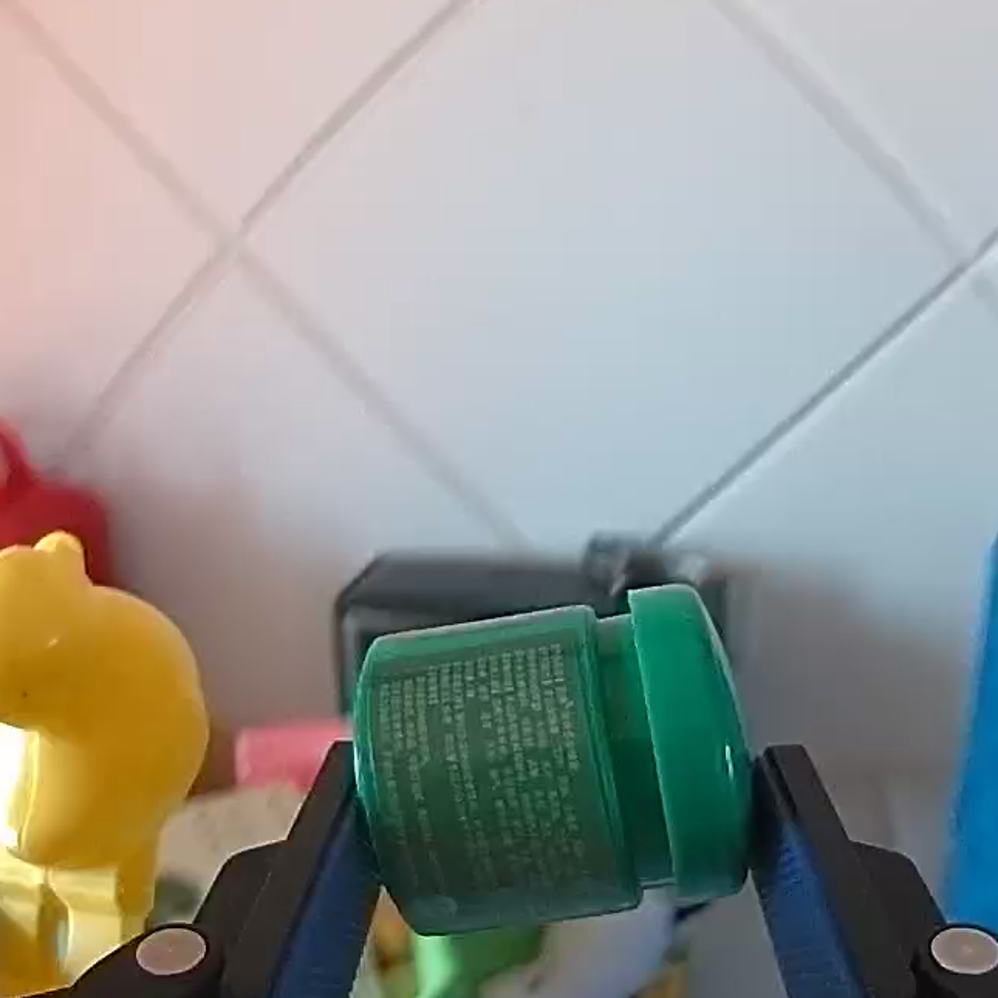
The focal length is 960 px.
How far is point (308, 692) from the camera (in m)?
0.796
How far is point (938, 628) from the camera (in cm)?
72.8
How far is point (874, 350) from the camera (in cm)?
68.0
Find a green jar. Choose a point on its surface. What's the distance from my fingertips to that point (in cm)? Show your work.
Where the fingertips would meet: at (577, 778), depth ≈ 12.9 cm
Green jar: at (557, 762), depth ≈ 10.9 cm
Forward = object depth - fingertip depth = 10.9 - 12.9 = -2.0 cm
Right of the fingertips ≈ -0.2 cm
Down from the fingertips ≈ -0.8 cm
Distance = sqrt(forward^2 + right^2 + down^2) = sqrt((-2.0)^2 + (-0.2)^2 + (-0.8)^2) = 2.2 cm
